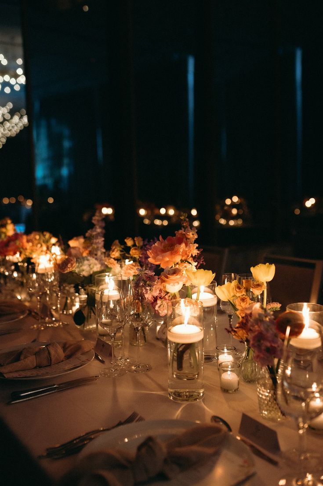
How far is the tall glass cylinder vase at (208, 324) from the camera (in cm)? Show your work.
Endpoints: (204, 287), (208, 362)
True span ≈ 24.7 cm
Span in pixels = √((208 - 204)² + (362 - 287)²) = 75 px
Focal length ≈ 430 px
Depth = focal length × true span / span in pixels = 430 × 24.7 / 75 = 141.6 cm
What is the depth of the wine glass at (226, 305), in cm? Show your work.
Endpoints: (234, 273), (229, 326)
True span ≈ 18.6 cm
Span in pixels = √((234 - 229)² + (326 - 273)²) = 53 px
Depth = focal length × true span / span in pixels = 430 × 18.6 / 53 = 150.9 cm
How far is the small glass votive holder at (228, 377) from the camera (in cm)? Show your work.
Endpoints: (227, 361), (230, 393)
True span ≈ 8.4 cm
Span in pixels = √((230 - 227)² + (393 - 361)²) = 32 px
Depth = focal length × true span / span in pixels = 430 × 8.4 / 32 = 112.9 cm
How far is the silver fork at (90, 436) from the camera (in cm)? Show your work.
Endpoints: (41, 458), (141, 417)
True span ≈ 22.0 cm
Span in pixels = √((141 - 41)² + (458 - 417)²) = 108 px
Depth = focal length × true span / span in pixels = 430 × 22.0 / 108 = 87.6 cm
